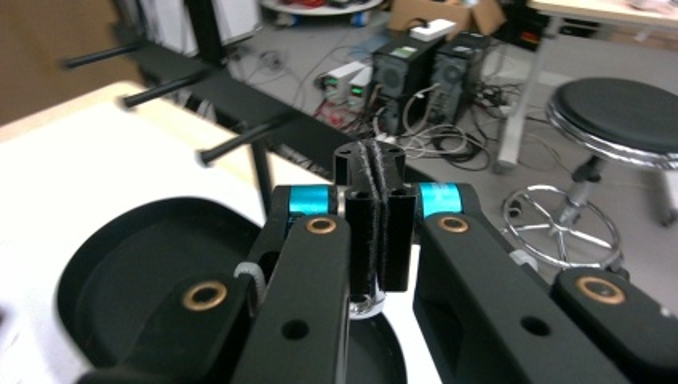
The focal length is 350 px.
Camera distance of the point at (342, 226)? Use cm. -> 7.7 centimeters
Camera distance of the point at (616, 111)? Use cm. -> 72.2 centimeters
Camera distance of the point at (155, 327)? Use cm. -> 5.3 centimeters
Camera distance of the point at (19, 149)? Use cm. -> 44.4 centimeters
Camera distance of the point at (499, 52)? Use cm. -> 209.2 centimeters
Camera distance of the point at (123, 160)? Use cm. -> 42.8 centimeters
